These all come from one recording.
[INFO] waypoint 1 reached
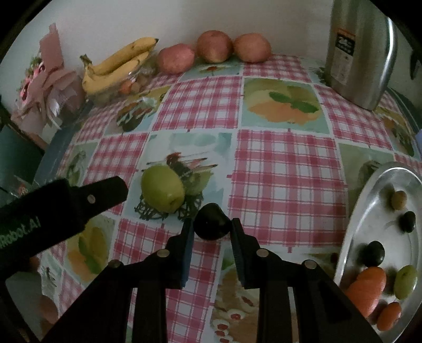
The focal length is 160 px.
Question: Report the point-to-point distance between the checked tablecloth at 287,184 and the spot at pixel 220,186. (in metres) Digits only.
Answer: 0.065

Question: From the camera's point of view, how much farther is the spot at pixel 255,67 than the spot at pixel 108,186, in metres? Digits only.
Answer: 0.151

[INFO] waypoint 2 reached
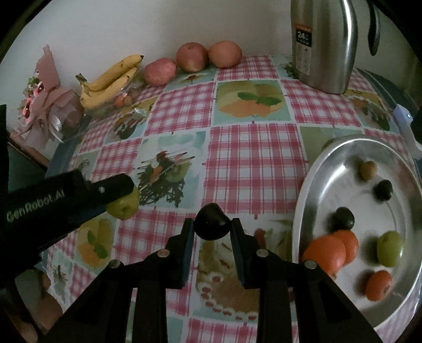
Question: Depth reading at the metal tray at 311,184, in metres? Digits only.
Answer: 0.127

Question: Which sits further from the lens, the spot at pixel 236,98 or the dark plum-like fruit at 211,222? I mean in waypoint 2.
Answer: spot at pixel 236,98

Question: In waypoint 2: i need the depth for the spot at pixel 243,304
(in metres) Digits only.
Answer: 0.124

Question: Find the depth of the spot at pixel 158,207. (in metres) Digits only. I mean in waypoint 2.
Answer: 0.194

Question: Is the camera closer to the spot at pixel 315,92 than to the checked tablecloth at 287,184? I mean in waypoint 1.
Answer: No

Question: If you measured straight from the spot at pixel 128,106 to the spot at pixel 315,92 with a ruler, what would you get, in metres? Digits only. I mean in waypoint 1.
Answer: 0.332

